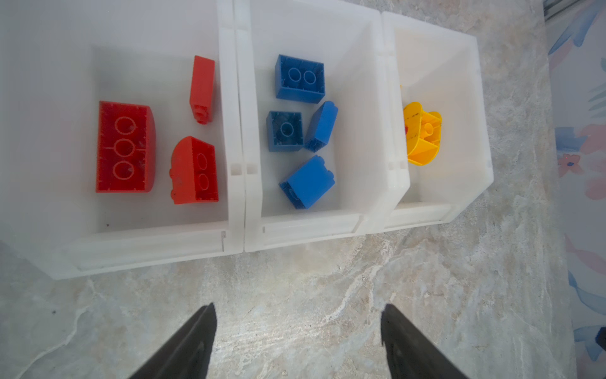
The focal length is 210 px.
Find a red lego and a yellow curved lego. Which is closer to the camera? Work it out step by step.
Red lego: pixel (127, 128), depth ~ 16.4 cm
Yellow curved lego: pixel (424, 124), depth ~ 24.1 cm
Depths: 16.4 < 24.1
Answer: red lego
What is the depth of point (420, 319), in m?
0.268
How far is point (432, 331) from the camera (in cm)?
27.3
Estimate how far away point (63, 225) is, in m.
0.134
